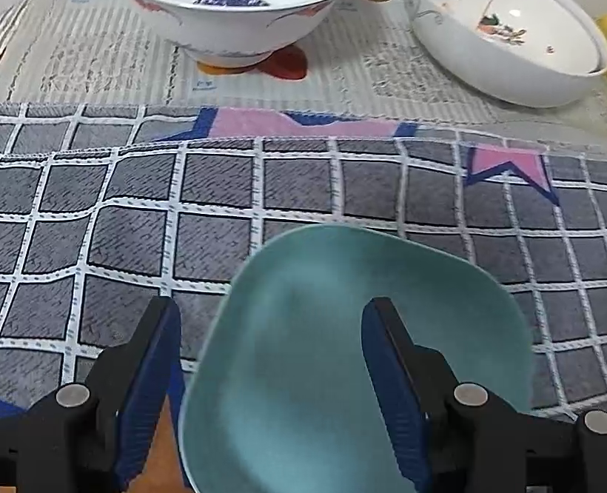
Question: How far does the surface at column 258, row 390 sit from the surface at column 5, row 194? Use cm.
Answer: Looks like 18.1 centimetres.

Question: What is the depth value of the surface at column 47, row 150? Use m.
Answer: Estimated at 0.244 metres.

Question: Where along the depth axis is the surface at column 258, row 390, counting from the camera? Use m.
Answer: Approximately 0.192 metres.

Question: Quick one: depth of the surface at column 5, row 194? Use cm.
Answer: I'd say 22.4 centimetres.

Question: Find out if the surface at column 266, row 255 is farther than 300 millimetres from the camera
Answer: No.

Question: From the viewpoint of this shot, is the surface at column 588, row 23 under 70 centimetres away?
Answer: Yes.

